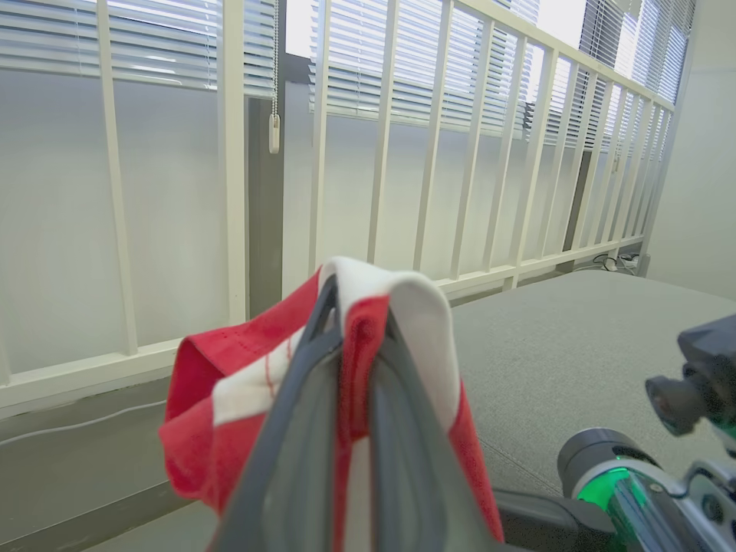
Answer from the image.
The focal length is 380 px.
(1) Which is the closer of the two, the surface at (668,209) or the surface at (557,413)?
Solution: surface at (557,413)
(2) Estimate the camera's range to the surface at (239,81). Report lengths in cm.
Solution: 65.4
(3) Not the pixel distance, the real one: how far is the surface at (668,209) from the surface at (239,81)? Report lengths in cm.
Solution: 279.8
(4) how far away is the surface at (539,172) from the surface at (30,403)
Report lengths in cm.
Solution: 184.9
(5) how far away is the surface at (539,172) from the camera in this shot
Report lengths in cm.
Solution: 162.3
